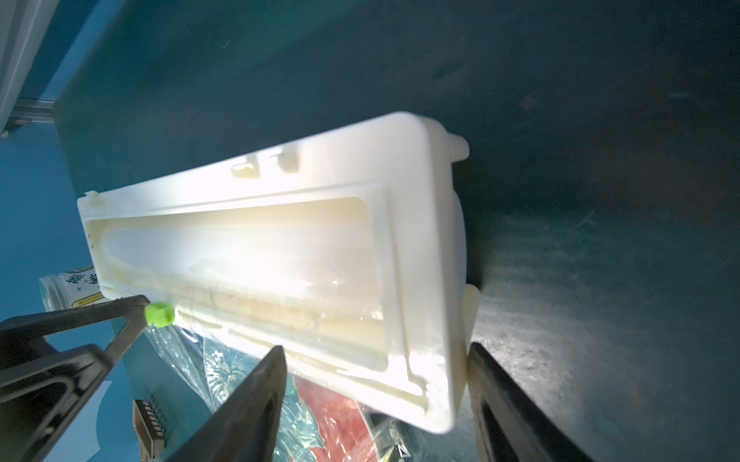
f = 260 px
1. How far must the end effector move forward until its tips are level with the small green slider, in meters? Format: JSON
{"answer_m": 0.064}
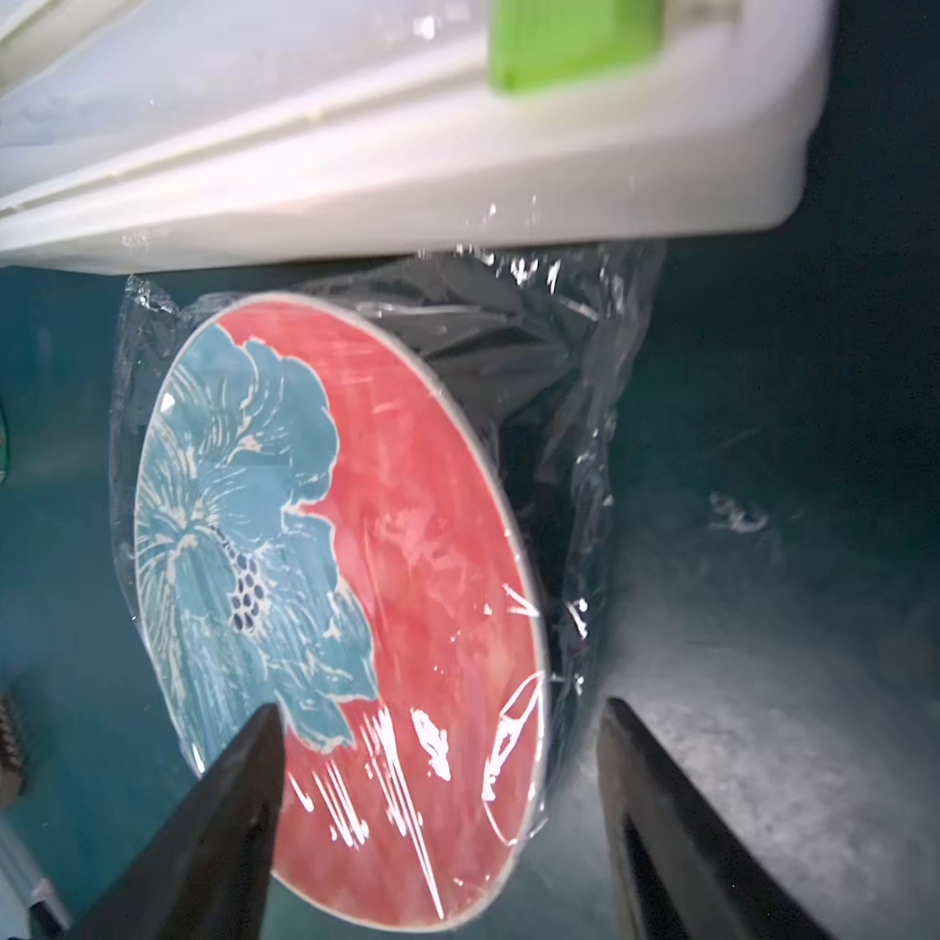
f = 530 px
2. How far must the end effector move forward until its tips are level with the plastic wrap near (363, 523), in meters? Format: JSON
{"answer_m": 0.086}
